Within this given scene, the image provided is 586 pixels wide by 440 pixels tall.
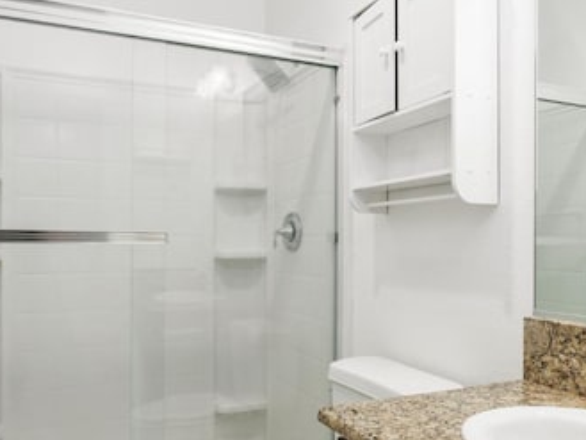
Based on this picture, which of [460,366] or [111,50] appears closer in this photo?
[460,366]

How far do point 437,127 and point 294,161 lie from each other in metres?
0.69

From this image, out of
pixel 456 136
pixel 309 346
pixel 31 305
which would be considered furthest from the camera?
pixel 309 346

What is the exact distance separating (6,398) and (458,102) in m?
1.71

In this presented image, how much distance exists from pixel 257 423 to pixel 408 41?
1481 mm

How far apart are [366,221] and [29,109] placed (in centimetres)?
124

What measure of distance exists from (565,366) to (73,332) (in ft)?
4.97

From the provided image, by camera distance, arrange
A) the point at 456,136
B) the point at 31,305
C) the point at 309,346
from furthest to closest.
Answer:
the point at 309,346
the point at 31,305
the point at 456,136

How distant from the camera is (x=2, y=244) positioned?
5.33 feet

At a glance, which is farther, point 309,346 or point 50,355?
point 309,346

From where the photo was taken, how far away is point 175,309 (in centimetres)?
185

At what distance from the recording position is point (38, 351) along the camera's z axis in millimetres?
1741

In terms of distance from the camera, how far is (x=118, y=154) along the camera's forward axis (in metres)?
1.78

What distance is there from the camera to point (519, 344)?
1297 millimetres

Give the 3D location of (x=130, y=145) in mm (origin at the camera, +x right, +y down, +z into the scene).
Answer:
(-574, -260, 1803)

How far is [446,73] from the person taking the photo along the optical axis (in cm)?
136

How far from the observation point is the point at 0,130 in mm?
1665

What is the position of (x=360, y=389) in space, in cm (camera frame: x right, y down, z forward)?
(20, 51, 153)

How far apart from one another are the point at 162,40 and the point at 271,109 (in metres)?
0.49

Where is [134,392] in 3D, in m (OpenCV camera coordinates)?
(-0.57, 0.62, 1.79)

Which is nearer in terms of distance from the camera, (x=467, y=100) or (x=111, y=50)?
(x=467, y=100)

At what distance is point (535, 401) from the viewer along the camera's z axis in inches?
42.0

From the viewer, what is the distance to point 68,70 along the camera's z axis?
1737mm
